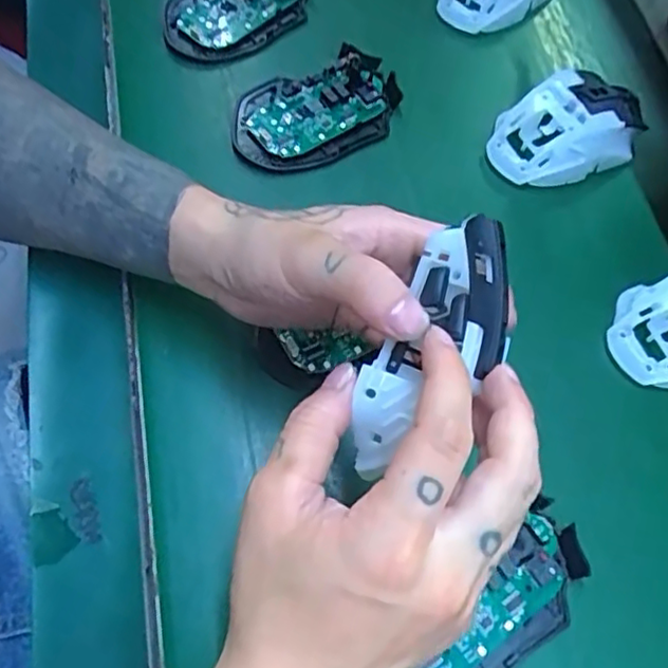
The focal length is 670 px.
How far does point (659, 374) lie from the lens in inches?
14.85

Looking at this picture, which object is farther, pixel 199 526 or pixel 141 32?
pixel 141 32

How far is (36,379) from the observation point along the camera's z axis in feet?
1.15

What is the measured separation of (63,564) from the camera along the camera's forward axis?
31.1 cm

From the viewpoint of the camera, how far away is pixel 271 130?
1.402ft

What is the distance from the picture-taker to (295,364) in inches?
14.26

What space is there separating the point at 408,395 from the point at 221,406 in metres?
0.13

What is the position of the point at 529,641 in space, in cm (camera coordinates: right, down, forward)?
(9.1, 14.3, 31.5)

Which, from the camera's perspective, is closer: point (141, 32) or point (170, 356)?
point (170, 356)

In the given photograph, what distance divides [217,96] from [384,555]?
333 millimetres

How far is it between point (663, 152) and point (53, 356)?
1.343ft

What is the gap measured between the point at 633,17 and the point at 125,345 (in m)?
0.46

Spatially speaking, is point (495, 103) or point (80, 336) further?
point (495, 103)

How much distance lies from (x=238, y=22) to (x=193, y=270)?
0.24 m

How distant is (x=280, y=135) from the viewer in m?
0.43

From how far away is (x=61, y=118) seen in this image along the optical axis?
341mm

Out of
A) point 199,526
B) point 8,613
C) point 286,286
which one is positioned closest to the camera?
point 286,286

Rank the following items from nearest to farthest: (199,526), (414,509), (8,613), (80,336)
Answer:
(414,509) < (199,526) < (80,336) < (8,613)

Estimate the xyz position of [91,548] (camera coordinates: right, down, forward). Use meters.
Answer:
(-0.113, 0.100, 0.316)

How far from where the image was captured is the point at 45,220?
341 millimetres

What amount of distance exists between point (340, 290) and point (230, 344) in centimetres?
13.1

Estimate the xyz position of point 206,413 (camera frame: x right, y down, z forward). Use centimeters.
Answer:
(-6.7, 4.2, 35.4)

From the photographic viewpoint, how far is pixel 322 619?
217 mm
